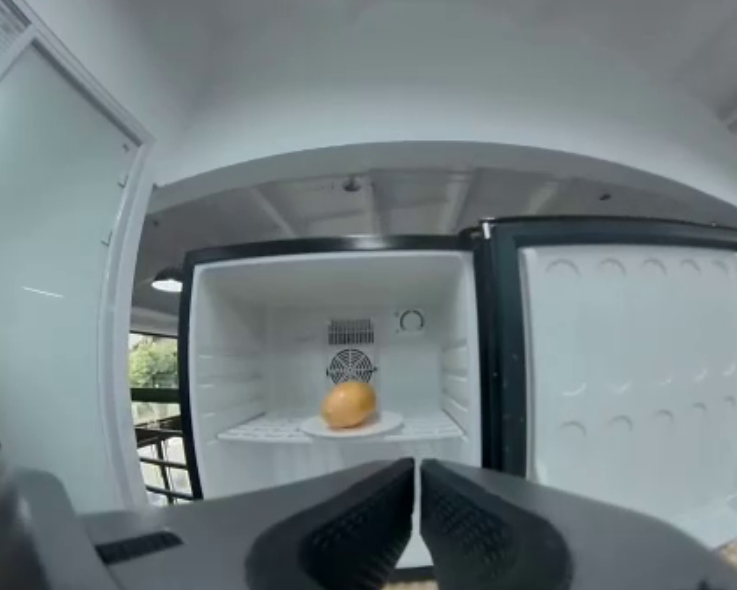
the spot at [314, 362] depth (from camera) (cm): 51.4
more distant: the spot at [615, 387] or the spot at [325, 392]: spot at [325, 392]
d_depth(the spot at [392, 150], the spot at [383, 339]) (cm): 85.9
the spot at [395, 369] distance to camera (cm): 49.5
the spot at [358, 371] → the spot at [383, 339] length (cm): 7.8
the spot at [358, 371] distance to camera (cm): 50.1
